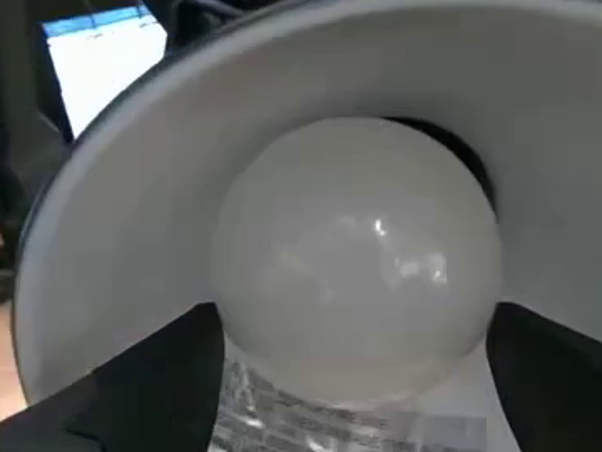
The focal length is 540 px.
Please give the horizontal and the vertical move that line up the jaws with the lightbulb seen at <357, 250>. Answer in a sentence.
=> Shift 0.1 inches left and 0.8 inches up.
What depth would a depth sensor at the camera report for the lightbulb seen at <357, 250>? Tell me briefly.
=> 3.8 inches, roughly.
